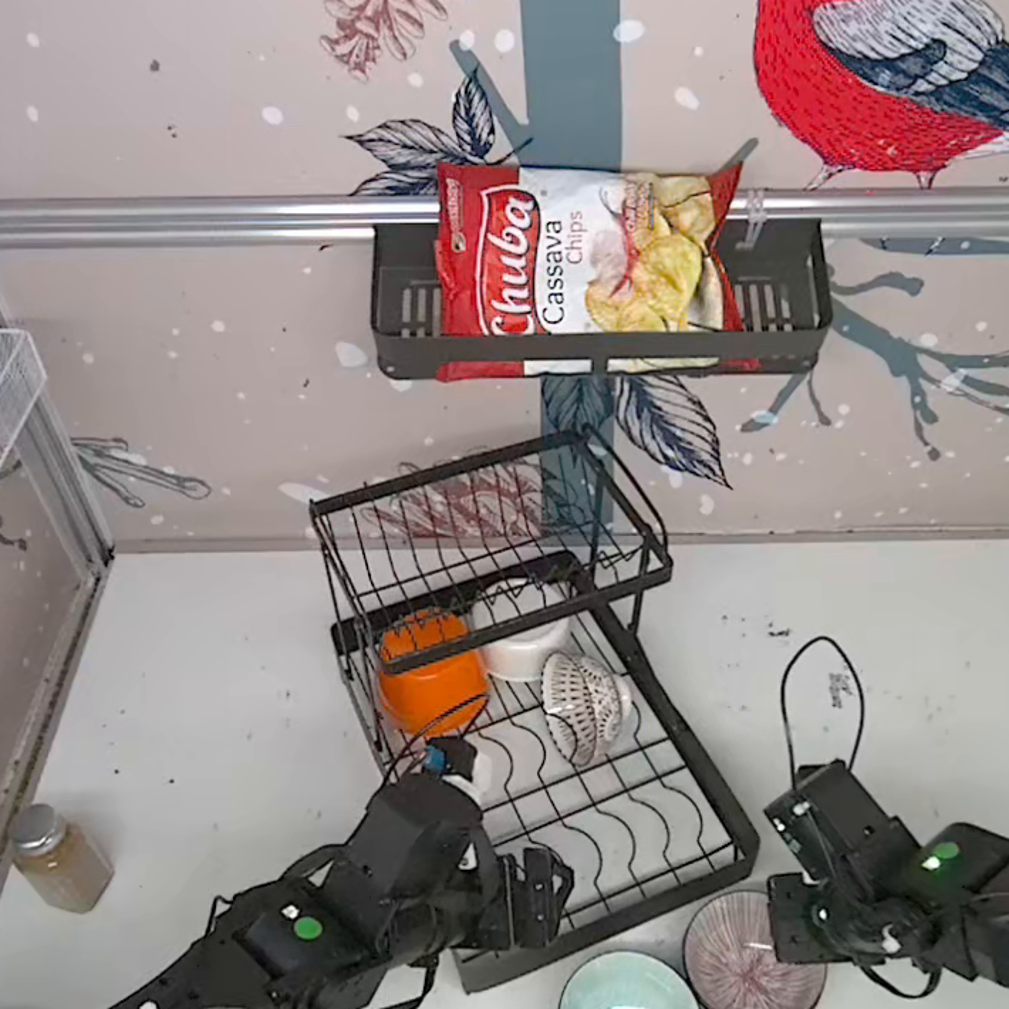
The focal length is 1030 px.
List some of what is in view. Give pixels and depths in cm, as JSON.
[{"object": "white patterned bowl", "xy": [576, 702], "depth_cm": 104.6}, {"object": "white ceramic bowl", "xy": [529, 653], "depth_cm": 104.7}]
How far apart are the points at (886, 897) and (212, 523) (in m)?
0.905
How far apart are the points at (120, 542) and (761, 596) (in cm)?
78.0
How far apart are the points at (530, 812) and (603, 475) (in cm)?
32.5
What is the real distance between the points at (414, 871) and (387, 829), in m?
0.033
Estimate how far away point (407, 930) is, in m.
0.641
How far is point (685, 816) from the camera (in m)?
0.975
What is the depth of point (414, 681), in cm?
99.8
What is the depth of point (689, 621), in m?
1.169
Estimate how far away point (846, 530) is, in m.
1.285
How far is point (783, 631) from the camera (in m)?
1.138
